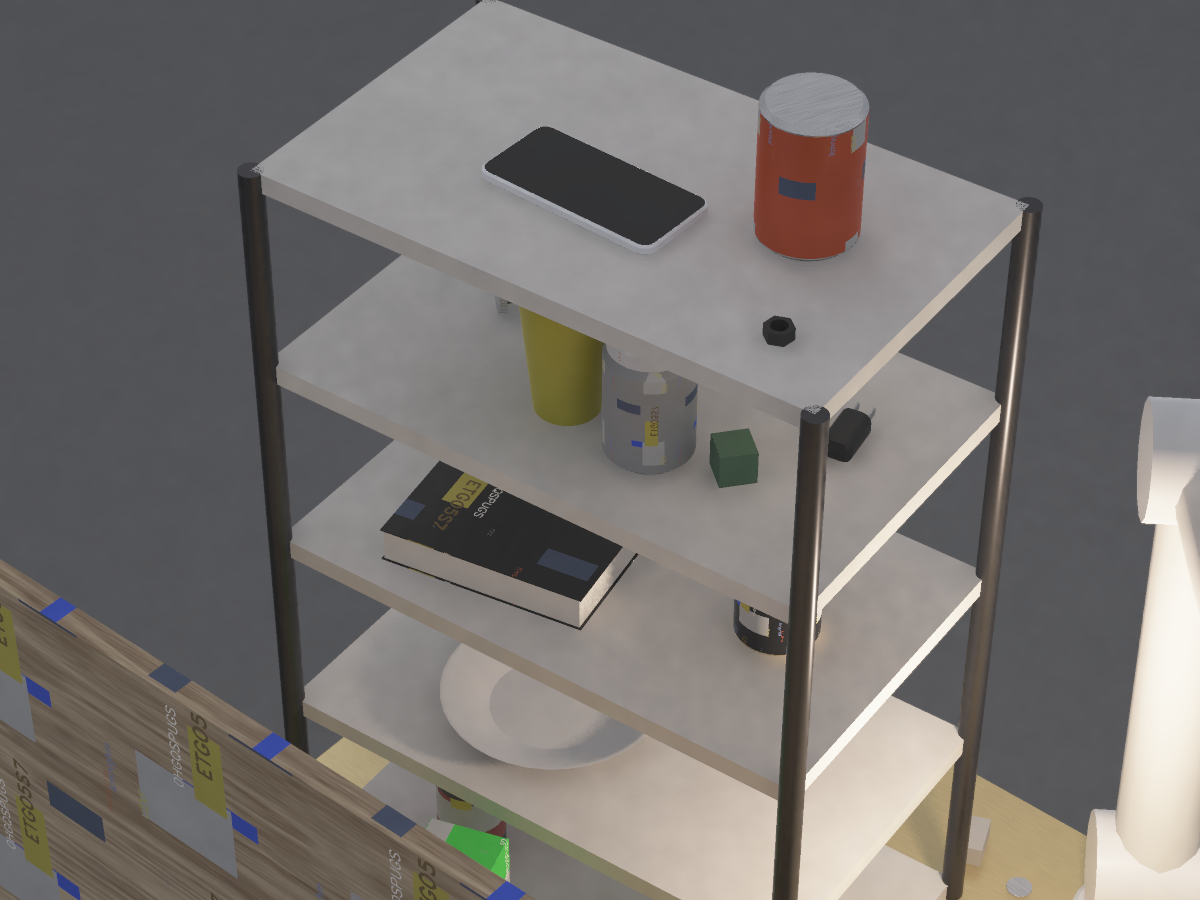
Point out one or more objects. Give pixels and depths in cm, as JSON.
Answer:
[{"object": "nut", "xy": [779, 331], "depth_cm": 207.2}, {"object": "phone", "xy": [595, 190], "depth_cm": 219.6}]

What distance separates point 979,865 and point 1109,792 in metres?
1.146

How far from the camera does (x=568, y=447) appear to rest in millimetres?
2266

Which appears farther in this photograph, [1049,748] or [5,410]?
[5,410]

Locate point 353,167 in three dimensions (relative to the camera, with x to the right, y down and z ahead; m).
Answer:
(-0.175, -0.201, 2.231)

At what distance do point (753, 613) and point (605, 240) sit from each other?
33.0cm

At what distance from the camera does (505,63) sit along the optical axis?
91.89 inches

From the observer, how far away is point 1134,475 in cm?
423.7

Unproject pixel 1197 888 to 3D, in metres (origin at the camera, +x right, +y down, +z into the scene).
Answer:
(0.476, 0.350, 2.506)

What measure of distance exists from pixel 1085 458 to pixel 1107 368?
20.3 cm

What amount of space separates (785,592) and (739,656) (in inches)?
8.33

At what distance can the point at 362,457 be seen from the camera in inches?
167.67

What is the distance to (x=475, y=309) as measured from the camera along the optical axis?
2.390 meters

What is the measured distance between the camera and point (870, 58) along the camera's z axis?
5.018 meters

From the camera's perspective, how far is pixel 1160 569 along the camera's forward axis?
2364 mm

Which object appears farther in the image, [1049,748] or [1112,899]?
[1049,748]

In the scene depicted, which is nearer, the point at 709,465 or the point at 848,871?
the point at 709,465

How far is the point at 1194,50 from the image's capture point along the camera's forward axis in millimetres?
5040
